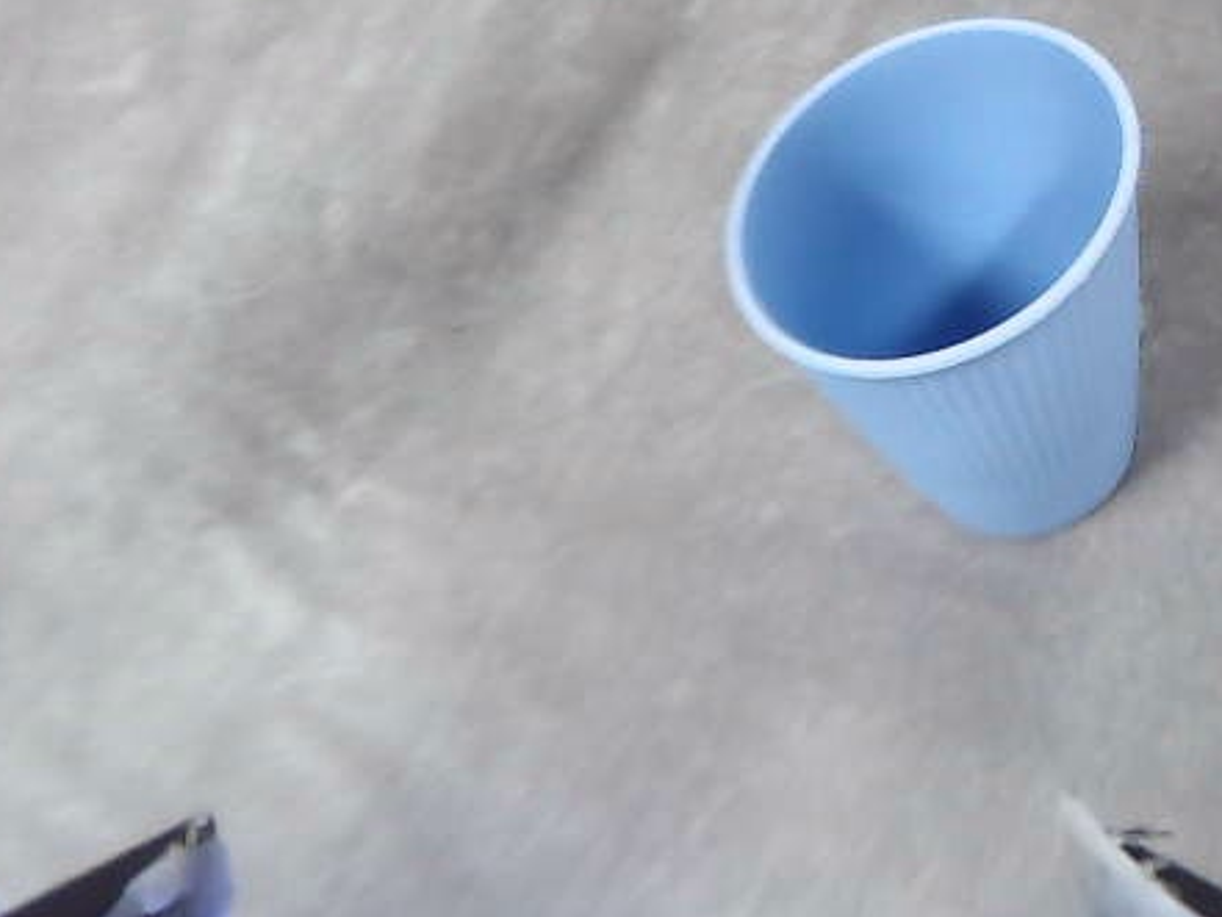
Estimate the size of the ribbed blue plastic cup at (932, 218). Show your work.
Actual size ≈ 10.4 cm
Opposite edges: (930, 496), (935, 25)
Size in the image = √((935 - 930)² + (496 - 25)²) = 471 px
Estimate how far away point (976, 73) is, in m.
0.265
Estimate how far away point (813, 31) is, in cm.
42.8
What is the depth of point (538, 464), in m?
0.410
